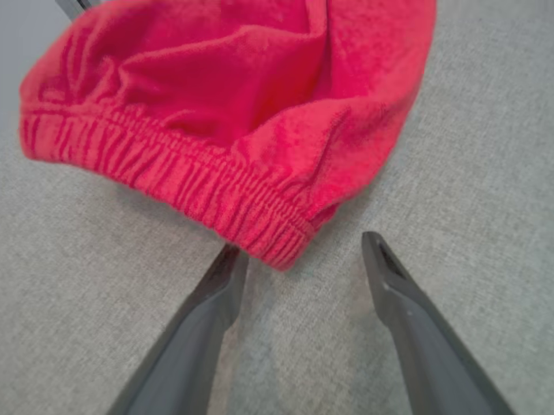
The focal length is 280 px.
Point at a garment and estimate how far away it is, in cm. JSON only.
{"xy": [229, 102], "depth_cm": 9.5}
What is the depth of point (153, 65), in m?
0.080
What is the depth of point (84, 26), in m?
0.077
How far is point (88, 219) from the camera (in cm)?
13.4
